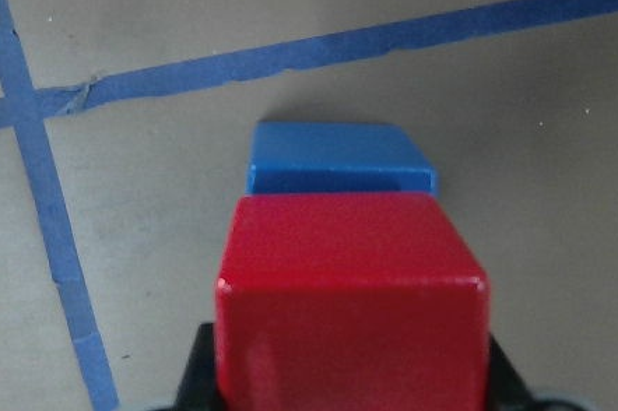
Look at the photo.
**Before grasping the blue block seen at (x=299, y=157), what lateral and vertical alignment move is needed?**
Move 10 mm to the left and 46 mm up to align with the blue block seen at (x=299, y=157).

**Please say distance from gripper finger tip until the red block seen at (x=353, y=295).**
It measures 47 mm.

**What distance is the blue block seen at (x=299, y=157) from the camera at?**
Roughly 174 mm from the viewpoint.

